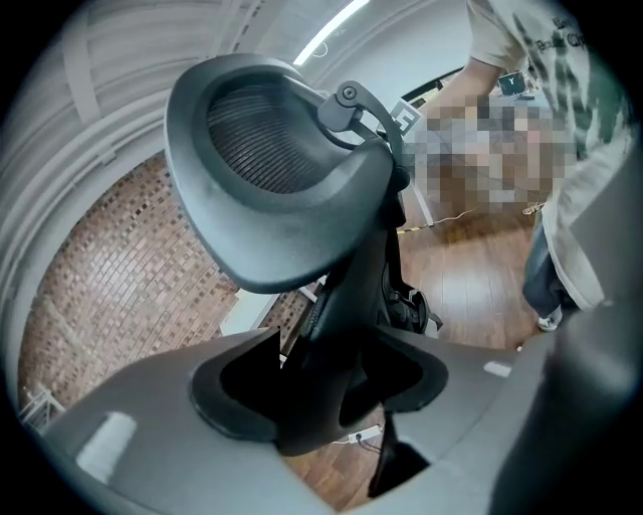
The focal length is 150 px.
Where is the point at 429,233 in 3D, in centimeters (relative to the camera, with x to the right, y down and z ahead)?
(107.3, -20.9, 132.1)

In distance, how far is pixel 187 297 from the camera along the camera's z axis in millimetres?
985

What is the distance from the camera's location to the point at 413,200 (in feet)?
6.11

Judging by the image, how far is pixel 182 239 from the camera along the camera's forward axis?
102.1cm

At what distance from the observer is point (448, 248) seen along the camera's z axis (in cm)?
105.8

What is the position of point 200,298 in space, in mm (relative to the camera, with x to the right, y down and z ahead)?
(-1033, 370, 1055)

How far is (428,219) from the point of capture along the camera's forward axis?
1343 millimetres

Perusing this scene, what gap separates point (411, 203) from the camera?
1846 mm

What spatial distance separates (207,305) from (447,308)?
6.036 feet

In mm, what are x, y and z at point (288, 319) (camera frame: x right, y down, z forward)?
(-364, 708, 1559)

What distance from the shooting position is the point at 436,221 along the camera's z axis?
4.376 feet

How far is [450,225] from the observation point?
1.18 m

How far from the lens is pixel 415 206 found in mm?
1749

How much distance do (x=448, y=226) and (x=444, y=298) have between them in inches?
29.29

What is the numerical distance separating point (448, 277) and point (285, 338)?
1621mm
